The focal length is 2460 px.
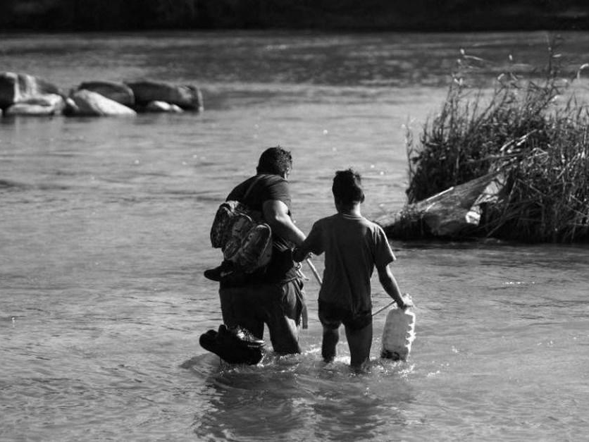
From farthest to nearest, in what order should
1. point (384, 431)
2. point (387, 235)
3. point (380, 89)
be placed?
point (380, 89) > point (387, 235) > point (384, 431)

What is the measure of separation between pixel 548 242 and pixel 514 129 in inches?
81.4

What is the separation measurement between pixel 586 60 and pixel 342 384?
204 feet

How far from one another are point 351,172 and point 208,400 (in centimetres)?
159

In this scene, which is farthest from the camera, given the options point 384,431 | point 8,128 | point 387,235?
point 8,128

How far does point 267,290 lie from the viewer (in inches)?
557

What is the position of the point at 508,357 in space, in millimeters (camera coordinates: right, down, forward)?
(1389, 888, 15994)

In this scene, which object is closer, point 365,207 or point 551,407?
point 551,407

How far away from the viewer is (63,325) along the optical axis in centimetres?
1778

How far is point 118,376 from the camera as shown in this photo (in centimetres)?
1515

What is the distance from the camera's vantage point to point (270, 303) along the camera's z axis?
46.5 ft

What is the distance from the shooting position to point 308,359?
599 inches

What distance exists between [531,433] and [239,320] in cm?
212

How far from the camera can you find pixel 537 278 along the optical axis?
21159 millimetres

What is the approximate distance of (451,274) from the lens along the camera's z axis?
21518mm

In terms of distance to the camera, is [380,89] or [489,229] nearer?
[489,229]

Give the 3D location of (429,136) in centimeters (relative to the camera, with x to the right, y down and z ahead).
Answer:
(144, -90, 2622)

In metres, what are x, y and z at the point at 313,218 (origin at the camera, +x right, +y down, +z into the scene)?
(0.21, -0.02, 26.94)

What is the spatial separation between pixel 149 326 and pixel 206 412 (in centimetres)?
404

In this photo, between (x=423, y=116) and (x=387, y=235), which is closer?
(x=387, y=235)

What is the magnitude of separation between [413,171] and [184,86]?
2871 centimetres

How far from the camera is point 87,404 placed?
1401 cm

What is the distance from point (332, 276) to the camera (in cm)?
1392
